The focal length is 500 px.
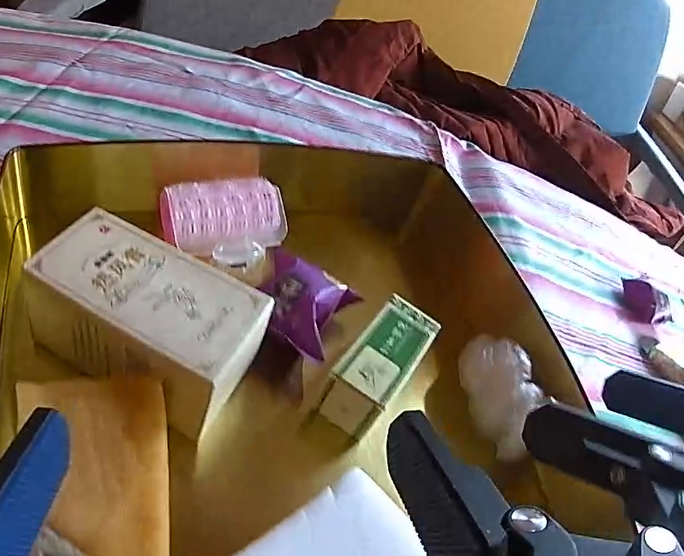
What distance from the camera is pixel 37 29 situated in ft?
1.37

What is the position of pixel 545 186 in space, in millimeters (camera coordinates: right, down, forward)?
(234, -101, 531)

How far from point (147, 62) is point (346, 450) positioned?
390 mm

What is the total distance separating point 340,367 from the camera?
0.22 m

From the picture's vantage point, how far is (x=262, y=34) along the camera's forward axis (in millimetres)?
904

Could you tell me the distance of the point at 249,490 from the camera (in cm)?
20.3

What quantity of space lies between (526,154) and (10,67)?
0.60 meters

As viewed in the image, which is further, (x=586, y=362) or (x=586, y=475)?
(x=586, y=362)

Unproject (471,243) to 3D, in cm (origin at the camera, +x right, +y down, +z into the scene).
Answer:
(8.4, -2.2, 31.5)

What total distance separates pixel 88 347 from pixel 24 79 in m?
0.31

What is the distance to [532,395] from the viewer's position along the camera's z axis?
241 mm

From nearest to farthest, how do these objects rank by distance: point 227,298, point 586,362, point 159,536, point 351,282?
point 159,536
point 227,298
point 351,282
point 586,362

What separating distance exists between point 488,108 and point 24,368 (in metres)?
0.61

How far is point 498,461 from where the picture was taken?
255 mm

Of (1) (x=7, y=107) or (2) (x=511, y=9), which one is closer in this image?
(1) (x=7, y=107)

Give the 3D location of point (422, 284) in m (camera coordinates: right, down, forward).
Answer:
(0.054, 0.004, 0.331)

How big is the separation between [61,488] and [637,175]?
1.64 metres

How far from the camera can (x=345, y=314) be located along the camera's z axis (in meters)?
0.29

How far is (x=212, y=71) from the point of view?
1.440 feet

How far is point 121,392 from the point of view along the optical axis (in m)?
0.17

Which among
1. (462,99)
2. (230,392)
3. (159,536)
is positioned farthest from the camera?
(462,99)

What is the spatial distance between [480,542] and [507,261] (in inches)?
9.11

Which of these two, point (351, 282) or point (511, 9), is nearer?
point (351, 282)
